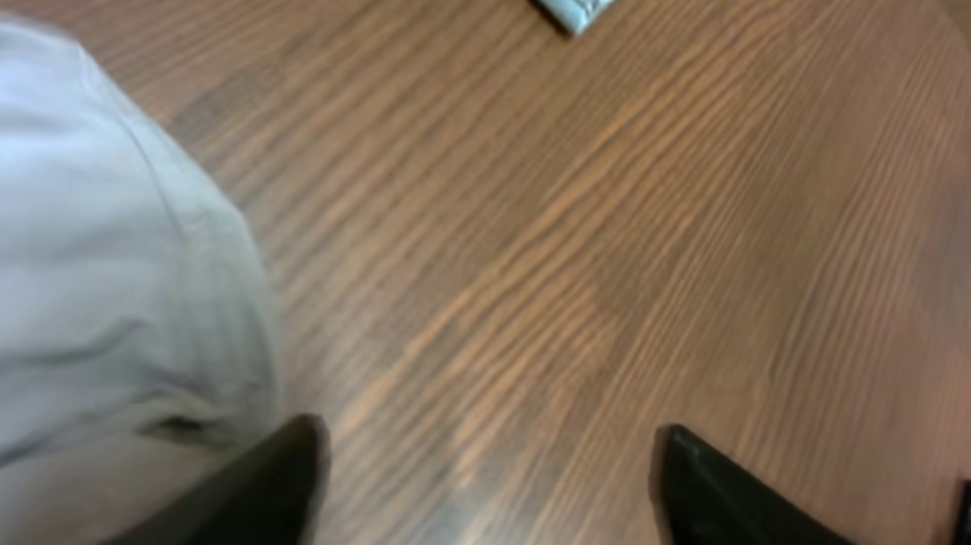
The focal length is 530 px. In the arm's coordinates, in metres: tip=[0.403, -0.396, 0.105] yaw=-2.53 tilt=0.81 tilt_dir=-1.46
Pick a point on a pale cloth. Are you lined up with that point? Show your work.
Pale cloth: pixel (107, 382)
Where the gripper would land if lowered vertically: (352, 411)
Gap right in the image ≈ -0.072 m
Gap up in the image ≈ 0.009 m
Image right, in the arm's axes = (cos(yaw), sin(yaw)) = (cos(-2.53), sin(-2.53)) = (-0.819, -0.574)
Image up, in the arm's axes = (-sin(yaw), cos(yaw)) = (0.574, -0.819)
Move = gap right × image right + gap up × image up = -0.072 × (-0.819, -0.574) + 0.009 × (0.574, -0.819) = (0.064, 0.034) m
Target = tip + move = (0.403, -0.396) + (0.064, 0.034) = (0.467, -0.362) m
Distance to move = √(0.064² + 0.034²) = 0.072 m
Lined up (within 0.02 m)? 0.072 ≥ 0.02, so no
